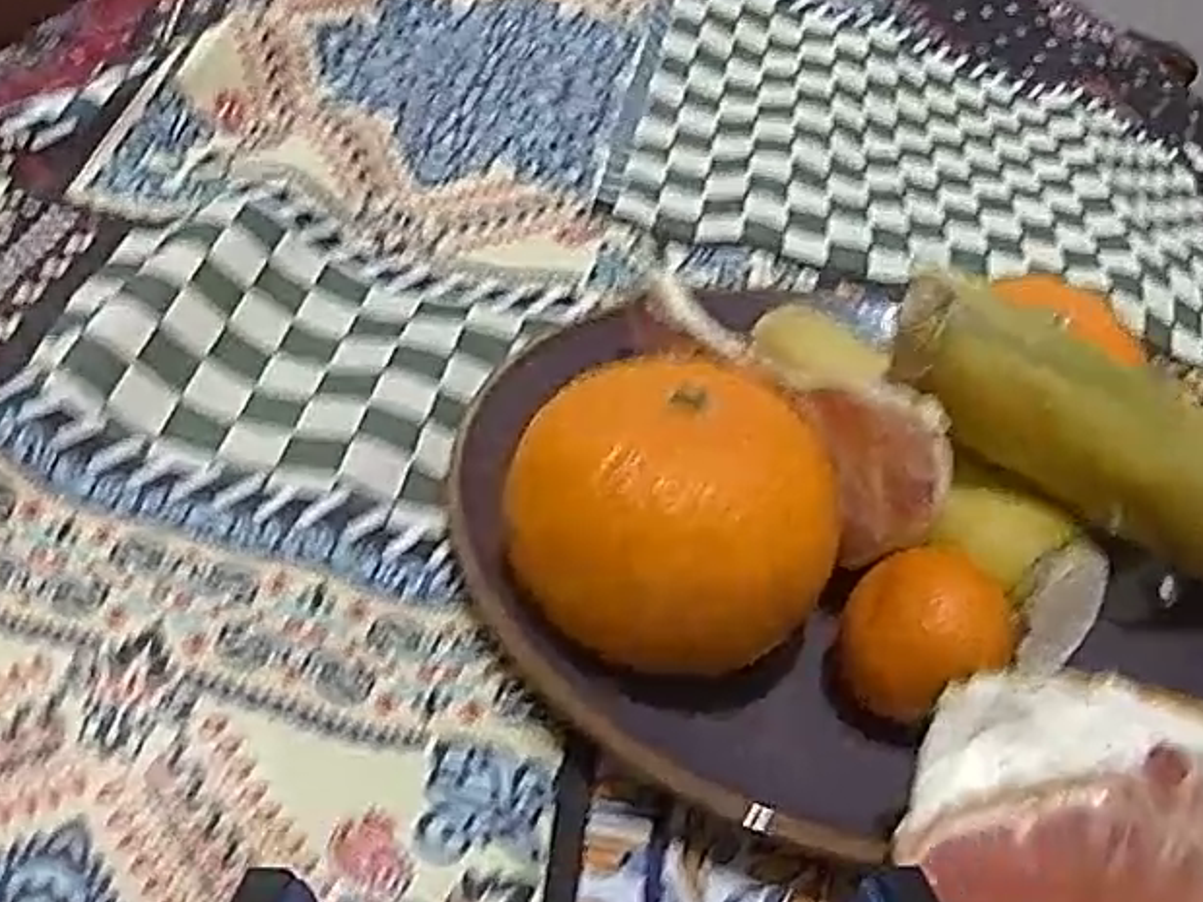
[request] Where is the large bright orange mandarin at (668,503) relative to the small orange at (928,615) in the image, left or right?
[reply] left
[request] Is the 100 millimeters finger gap wide enough to fit the large bright orange mandarin at (668,503)? Yes or no?
[reply] Yes.
[request] Which direction in the image, down or up, should the brown plate at (765,747) be moved toward the large bright orange mandarin at (668,503)?
[reply] up
[request] Express, in the camera's frame, the shift needed to bring the brown plate at (765,747) to the location of the small orange at (928,615): left/right, up/down, forward/back. (Unit: millimeters)
[reply] right by 31; up by 26; back by 5
